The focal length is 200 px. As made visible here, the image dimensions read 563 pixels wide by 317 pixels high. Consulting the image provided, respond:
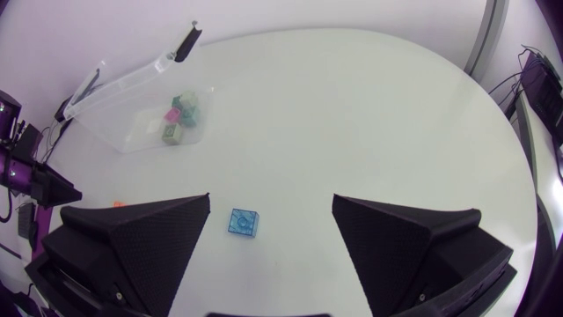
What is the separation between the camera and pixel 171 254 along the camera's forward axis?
62 millimetres

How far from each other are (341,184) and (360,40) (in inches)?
17.48

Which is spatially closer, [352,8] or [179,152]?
[179,152]

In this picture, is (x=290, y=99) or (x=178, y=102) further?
(x=290, y=99)

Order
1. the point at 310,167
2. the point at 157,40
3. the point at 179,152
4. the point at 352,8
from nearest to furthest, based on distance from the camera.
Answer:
1. the point at 310,167
2. the point at 179,152
3. the point at 352,8
4. the point at 157,40

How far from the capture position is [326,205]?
252 millimetres

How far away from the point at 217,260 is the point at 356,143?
266mm

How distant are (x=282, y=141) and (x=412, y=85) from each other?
0.32 m

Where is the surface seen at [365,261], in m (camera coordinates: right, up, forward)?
(0.039, -0.047, 0.068)

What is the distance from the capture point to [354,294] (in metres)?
0.18

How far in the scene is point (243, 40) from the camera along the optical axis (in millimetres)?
551

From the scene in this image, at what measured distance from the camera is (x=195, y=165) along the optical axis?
12.55 inches

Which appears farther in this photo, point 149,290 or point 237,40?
point 237,40

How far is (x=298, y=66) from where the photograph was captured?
1.398ft

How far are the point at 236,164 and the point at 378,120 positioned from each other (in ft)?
0.83

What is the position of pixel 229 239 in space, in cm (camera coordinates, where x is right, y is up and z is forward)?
(-5.9, -12.2, 24.3)

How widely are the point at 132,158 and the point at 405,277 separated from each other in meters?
0.46

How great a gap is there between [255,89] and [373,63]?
28.5cm

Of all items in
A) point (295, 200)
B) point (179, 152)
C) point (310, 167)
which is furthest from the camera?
point (179, 152)

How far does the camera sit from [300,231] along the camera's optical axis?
0.784 feet

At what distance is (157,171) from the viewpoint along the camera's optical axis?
325 millimetres

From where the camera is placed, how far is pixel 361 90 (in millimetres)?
359

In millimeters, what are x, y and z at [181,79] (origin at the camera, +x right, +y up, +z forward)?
(-135, 101, 260)
